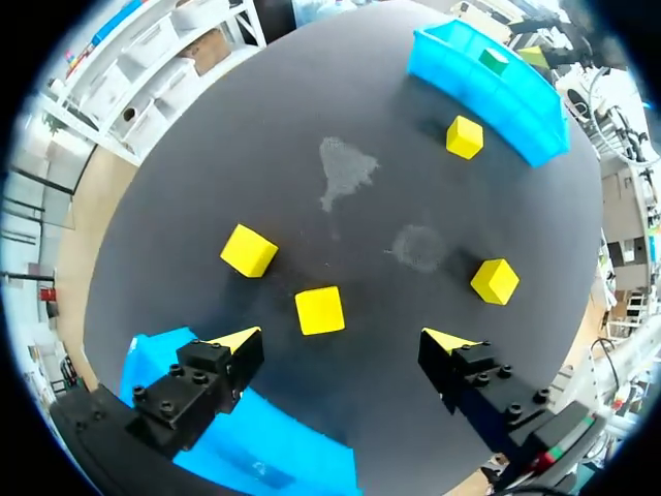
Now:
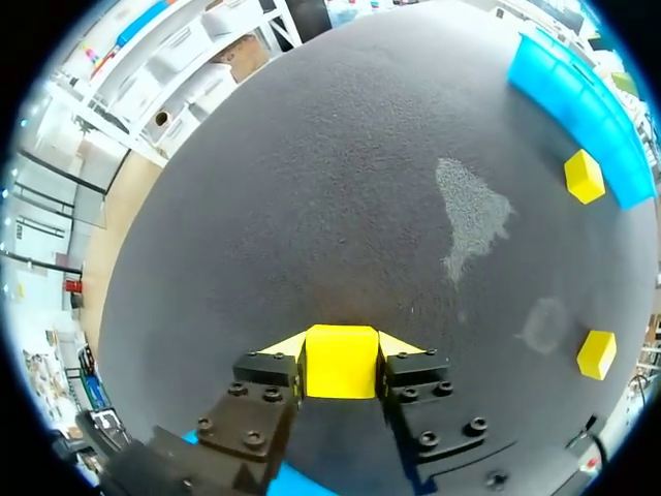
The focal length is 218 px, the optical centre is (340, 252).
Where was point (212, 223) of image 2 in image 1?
[183, 192]
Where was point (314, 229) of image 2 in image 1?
[243, 188]
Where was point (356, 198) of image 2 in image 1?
[268, 168]
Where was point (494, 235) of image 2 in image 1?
[359, 181]
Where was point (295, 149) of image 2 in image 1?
[235, 141]
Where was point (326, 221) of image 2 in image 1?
[250, 182]
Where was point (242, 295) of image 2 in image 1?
[201, 233]
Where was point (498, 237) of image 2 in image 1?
[362, 182]
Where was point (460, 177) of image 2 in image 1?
[337, 147]
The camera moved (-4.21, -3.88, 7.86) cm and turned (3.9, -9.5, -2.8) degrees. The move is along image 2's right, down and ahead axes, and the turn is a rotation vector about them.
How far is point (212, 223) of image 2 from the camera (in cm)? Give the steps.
Match in image 1: (183, 192)
Lens distortion: too large to triangulate
Depth by eye ≈ 13.9 cm
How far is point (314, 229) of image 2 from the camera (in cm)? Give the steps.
Match in image 1: (243, 188)
Lens distortion: too large to triangulate
Depth by eye ≈ 12.5 cm
